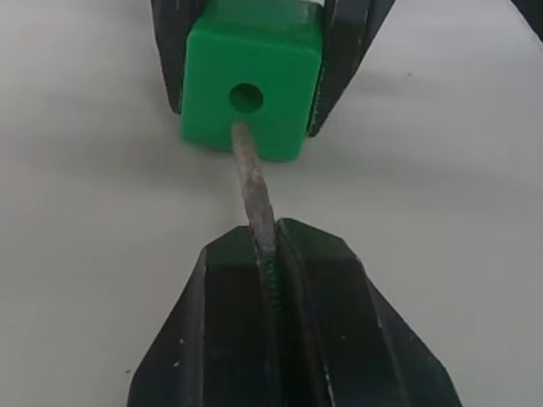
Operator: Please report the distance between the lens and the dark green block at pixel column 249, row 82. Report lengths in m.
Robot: 0.126 m
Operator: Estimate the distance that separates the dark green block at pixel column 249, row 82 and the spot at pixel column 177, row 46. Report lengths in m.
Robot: 0.019 m
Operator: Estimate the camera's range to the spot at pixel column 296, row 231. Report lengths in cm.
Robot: 9.2 cm
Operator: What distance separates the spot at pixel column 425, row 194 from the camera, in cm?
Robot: 13.9 cm
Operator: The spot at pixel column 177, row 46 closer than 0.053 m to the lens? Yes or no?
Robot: No
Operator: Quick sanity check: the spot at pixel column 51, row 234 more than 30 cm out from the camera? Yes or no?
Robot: No
